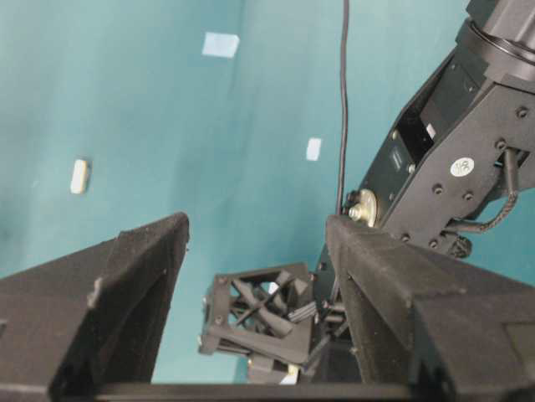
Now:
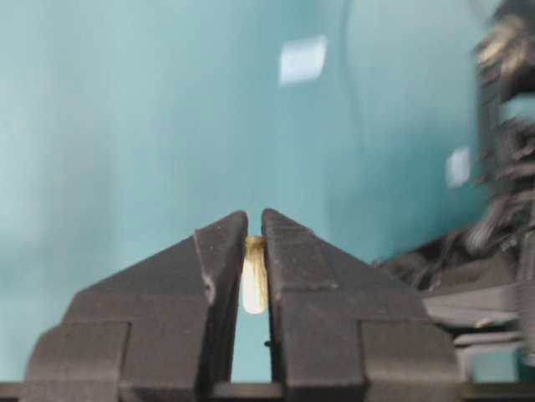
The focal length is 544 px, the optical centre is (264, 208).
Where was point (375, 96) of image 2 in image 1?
[268, 83]
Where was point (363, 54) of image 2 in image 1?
[266, 50]
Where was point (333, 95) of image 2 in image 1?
[238, 74]
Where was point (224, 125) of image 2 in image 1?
[150, 74]
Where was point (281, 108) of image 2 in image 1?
[197, 73]
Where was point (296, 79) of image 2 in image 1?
[213, 55]
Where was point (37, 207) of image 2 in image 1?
out of view
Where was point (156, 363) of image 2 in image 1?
on the gripper
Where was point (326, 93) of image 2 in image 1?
[233, 71]
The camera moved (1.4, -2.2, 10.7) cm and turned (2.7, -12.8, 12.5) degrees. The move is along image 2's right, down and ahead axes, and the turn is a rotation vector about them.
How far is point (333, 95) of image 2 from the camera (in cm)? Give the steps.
Same point in image 1: (238, 74)
Lens distortion: small
With the camera's turn undone = (238, 74) rotated by (-2.7, 12.8, -12.5) degrees = (333, 95)
Parallax in x = 333 - 333 = 0 px, too small to triangulate
Estimated depth: about 33.6 cm
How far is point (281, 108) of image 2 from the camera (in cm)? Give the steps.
Same point in image 1: (197, 73)
Lens distortion: small
With the camera's turn undone = (197, 73) rotated by (-2.7, 12.8, -12.5) degrees = (294, 105)
Parallax in x = 294 - 281 = 13 px
Pixels from centre = 294 - 264 = 30 px
Depth = (focal length * move right - pixels from centre * move ahead) / parallax = (544 * 1.4 - 30 * 10.7) / 13 = (761.6 - 321) / 13 = 440.6 / 13 = 33.9 cm
